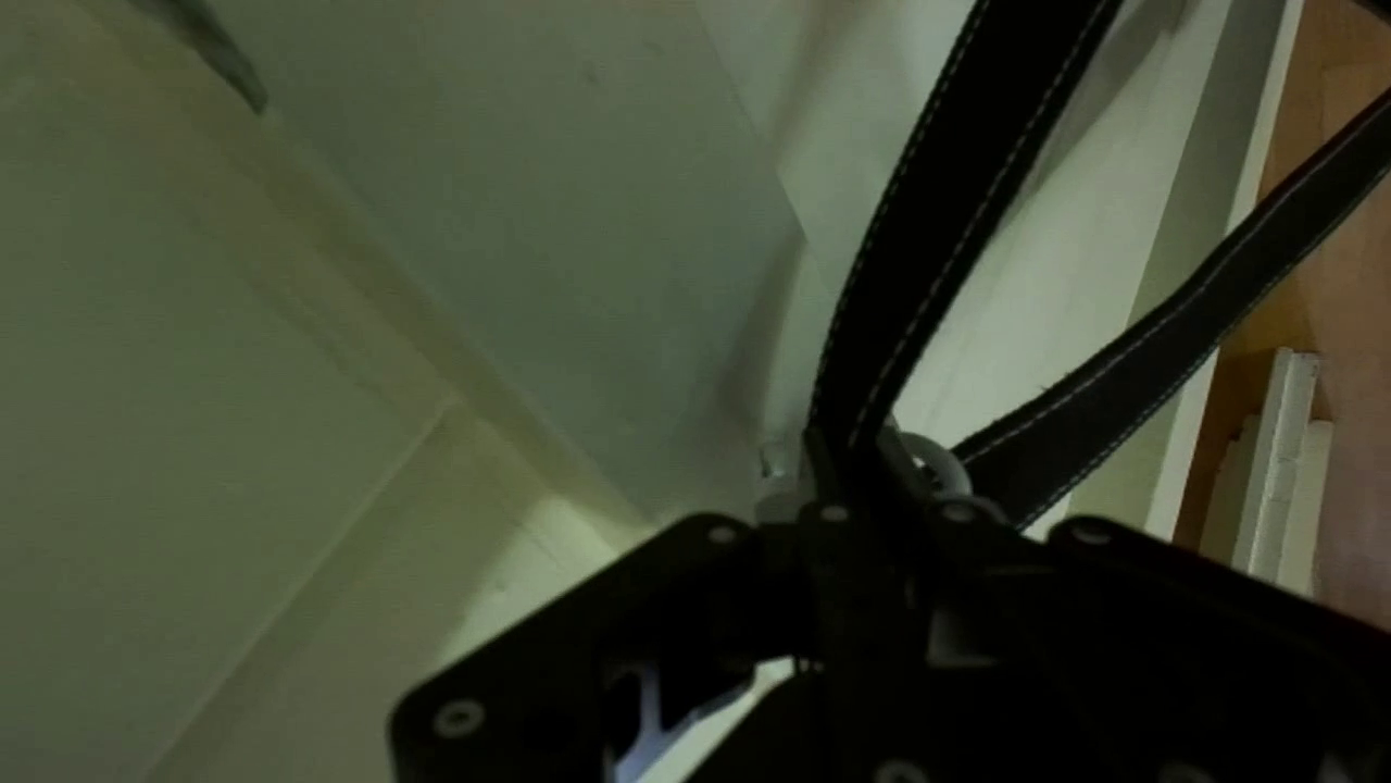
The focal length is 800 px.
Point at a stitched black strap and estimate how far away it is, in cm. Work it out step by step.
Position in the image: (910, 248)
Endpoints: (891, 179), (989, 234)
Span in the image = √((989 - 891)² + (234 - 179)²) = 112 px
Actual span ≈ 2.1 cm
Distance from the camera = focal length × actual span / span in the image = 800 × 2.1 / 112 = 15.0 cm
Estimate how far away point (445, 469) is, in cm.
16.1
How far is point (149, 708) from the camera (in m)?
0.126
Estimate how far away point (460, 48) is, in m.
0.133
